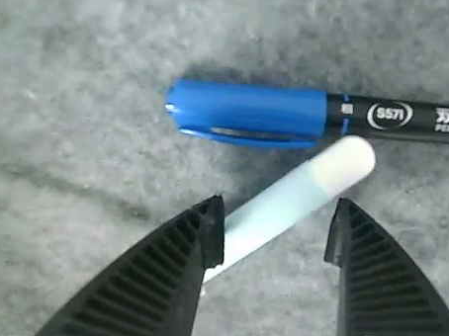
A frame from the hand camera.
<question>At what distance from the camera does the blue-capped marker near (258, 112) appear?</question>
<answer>~11.9 centimeters.</answer>
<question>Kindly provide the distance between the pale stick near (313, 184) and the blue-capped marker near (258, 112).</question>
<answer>~2.5 centimeters.</answer>
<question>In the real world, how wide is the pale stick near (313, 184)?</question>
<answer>~1.3 centimeters.</answer>
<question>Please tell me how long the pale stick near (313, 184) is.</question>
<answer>~5.1 centimeters.</answer>
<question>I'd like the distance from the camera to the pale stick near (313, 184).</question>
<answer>~12.1 centimeters.</answer>
